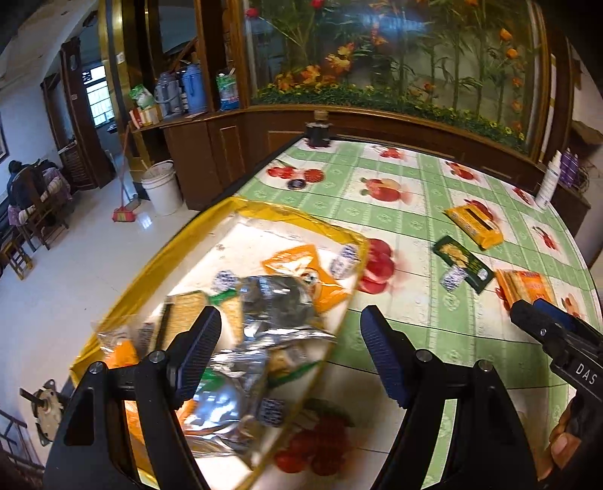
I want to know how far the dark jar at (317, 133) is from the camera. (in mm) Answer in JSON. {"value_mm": 514}
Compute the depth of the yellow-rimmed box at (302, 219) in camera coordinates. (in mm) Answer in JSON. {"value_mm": 267}
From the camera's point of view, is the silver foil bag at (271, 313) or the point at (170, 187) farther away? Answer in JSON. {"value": "point at (170, 187)"}
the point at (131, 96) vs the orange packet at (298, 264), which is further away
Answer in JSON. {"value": "point at (131, 96)"}
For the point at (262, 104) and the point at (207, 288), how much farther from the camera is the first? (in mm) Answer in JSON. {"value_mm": 940}
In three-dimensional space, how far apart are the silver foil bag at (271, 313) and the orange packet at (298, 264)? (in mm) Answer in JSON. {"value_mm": 87}
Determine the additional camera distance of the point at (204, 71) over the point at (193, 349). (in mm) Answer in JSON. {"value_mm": 985}
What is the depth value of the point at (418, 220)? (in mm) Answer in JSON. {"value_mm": 308}
